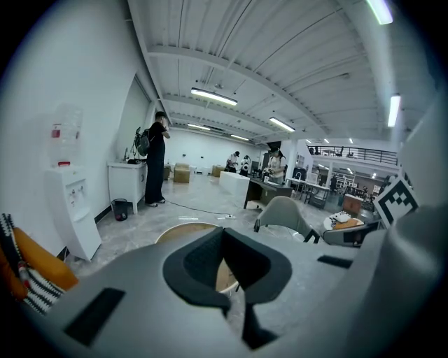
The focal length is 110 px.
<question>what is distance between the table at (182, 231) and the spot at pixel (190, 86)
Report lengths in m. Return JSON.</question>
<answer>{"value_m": 3.322}</answer>
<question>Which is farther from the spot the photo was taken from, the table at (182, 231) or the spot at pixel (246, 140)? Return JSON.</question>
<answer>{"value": "spot at pixel (246, 140)"}</answer>
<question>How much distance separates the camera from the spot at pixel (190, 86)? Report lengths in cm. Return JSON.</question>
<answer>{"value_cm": 226.7}</answer>
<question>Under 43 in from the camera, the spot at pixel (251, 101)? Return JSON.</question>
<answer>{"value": false}</answer>
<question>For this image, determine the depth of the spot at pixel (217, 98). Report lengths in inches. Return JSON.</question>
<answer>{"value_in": 91.0}</answer>
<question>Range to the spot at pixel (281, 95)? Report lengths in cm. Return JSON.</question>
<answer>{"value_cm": 184.8}</answer>
